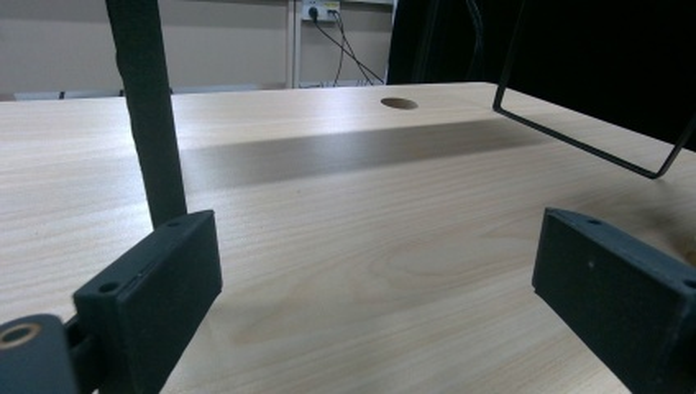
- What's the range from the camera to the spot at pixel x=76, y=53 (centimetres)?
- 100.8 cm from the camera.
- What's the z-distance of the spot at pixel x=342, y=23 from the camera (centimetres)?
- It's 130.4 cm away.
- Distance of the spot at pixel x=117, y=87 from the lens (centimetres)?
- Looks like 108.7 cm.
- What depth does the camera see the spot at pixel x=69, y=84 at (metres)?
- It's about 1.031 m away.
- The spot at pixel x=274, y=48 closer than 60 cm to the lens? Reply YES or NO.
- NO
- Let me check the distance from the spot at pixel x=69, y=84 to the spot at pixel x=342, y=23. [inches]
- That's roughly 35.1 in.
